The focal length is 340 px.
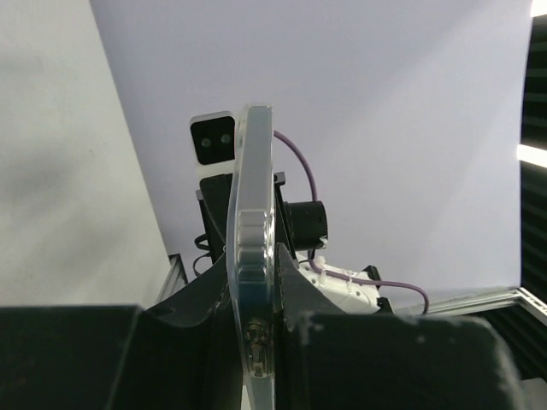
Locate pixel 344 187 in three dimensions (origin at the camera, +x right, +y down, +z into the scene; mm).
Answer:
(183, -54, 842)

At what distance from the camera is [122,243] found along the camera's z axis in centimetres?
58.6

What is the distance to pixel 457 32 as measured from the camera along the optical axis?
73.7 centimetres

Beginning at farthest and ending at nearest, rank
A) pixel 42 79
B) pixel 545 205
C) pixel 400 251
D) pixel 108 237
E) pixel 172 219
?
pixel 545 205
pixel 400 251
pixel 172 219
pixel 108 237
pixel 42 79

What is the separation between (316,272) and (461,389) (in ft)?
1.420

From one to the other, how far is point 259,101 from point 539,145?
2325 millimetres

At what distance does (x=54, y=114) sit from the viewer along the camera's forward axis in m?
0.453

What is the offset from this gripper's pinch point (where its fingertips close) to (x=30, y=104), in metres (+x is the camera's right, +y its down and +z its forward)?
(-0.293, -0.146, 0.260)

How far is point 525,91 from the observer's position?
224.3 centimetres

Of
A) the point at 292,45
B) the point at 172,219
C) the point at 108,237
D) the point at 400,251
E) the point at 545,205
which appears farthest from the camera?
the point at 545,205

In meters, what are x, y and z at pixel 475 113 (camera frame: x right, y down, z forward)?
(0.495, -0.232, 0.807)

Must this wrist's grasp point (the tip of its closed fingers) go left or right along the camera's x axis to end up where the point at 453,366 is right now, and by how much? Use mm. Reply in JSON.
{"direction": "right", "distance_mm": 22}

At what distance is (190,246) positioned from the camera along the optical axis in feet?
2.818

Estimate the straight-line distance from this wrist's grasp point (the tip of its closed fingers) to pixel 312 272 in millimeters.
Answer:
317

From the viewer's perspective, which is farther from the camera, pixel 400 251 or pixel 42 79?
pixel 400 251

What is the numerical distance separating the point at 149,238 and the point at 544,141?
8.392ft

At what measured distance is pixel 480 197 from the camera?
883 mm

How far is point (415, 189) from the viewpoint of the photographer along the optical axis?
2.824 feet

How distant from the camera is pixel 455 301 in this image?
38.66 inches

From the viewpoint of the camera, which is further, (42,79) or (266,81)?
(266,81)

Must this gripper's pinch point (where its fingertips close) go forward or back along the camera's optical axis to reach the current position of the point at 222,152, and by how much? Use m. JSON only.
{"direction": "forward", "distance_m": 0.157}

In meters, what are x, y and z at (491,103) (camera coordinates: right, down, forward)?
(0.532, -0.254, 0.803)

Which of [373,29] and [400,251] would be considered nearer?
[373,29]

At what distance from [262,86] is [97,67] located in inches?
12.86

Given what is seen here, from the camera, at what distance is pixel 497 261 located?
95.3 centimetres

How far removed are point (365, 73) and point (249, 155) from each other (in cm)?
73.9

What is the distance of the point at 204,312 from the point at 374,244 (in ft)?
2.917
